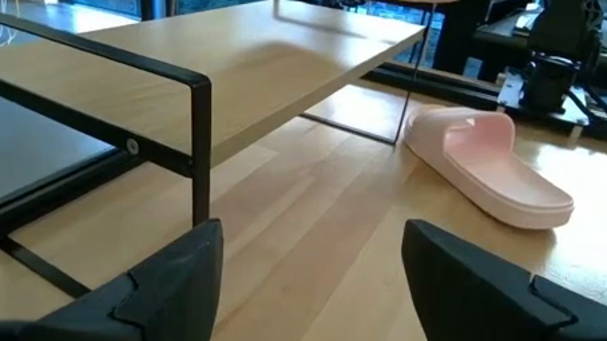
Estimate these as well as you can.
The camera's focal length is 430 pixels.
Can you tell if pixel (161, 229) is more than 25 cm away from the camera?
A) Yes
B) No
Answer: A
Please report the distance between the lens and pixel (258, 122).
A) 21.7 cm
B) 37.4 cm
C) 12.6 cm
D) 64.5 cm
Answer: A
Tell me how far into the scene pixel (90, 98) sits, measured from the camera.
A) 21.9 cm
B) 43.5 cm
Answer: A
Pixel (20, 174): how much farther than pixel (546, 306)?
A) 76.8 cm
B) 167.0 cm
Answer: B
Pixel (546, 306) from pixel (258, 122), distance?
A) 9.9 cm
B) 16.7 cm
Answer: B
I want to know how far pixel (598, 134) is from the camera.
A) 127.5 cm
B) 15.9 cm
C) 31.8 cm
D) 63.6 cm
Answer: D
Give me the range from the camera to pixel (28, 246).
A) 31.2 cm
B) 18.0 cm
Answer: A
